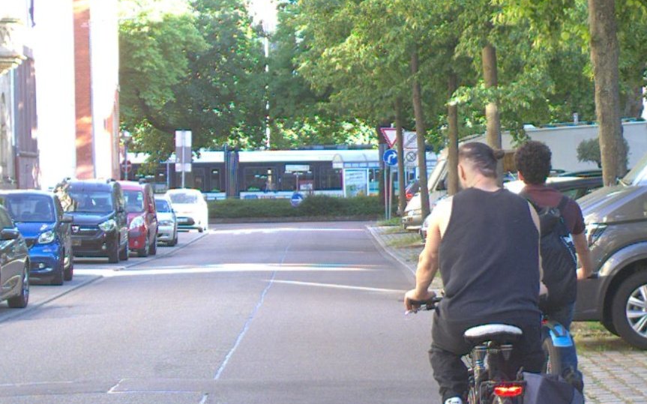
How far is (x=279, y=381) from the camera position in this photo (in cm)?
1968

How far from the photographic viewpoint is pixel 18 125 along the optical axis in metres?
61.3

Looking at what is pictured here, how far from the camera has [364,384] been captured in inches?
762

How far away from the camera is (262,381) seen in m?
19.7

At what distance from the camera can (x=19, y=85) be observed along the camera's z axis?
201 feet

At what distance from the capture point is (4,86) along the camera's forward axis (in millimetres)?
59060
